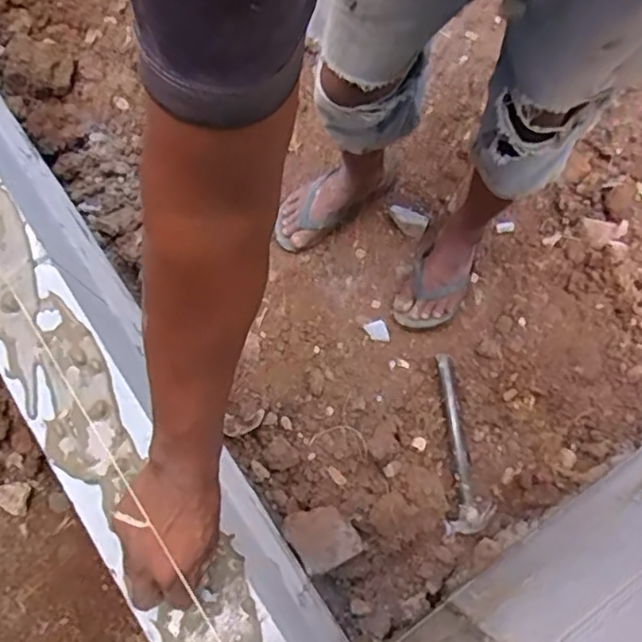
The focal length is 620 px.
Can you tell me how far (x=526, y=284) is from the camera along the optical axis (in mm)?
1189

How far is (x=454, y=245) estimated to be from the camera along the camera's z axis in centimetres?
111.8

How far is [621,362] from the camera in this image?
117.7cm

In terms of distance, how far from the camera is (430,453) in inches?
43.21

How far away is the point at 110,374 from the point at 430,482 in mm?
626

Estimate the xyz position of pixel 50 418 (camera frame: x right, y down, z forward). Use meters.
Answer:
(-0.266, 0.096, 0.612)

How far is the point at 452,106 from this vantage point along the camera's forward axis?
1.243m

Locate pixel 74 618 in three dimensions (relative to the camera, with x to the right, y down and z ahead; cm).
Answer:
(-40.7, 49.1, 102.6)

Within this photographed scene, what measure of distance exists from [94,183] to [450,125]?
72.2 centimetres

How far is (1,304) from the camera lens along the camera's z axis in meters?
0.638

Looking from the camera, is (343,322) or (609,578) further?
(343,322)

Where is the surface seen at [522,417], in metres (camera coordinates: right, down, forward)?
(0.373, 0.179, 1.151)

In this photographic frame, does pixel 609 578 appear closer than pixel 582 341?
Yes

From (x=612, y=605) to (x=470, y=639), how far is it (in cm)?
24.7

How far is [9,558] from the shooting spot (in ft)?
3.455

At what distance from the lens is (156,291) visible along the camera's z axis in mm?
379

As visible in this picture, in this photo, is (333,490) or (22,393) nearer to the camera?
(22,393)

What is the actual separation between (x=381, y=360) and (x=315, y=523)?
0.309m

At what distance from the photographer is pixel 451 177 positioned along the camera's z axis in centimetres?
123.6

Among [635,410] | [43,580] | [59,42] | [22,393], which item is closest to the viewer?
[22,393]

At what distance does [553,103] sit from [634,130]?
29.25 inches

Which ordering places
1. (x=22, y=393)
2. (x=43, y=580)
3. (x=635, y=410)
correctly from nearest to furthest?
(x=22, y=393) → (x=43, y=580) → (x=635, y=410)

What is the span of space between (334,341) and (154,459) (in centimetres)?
68.4
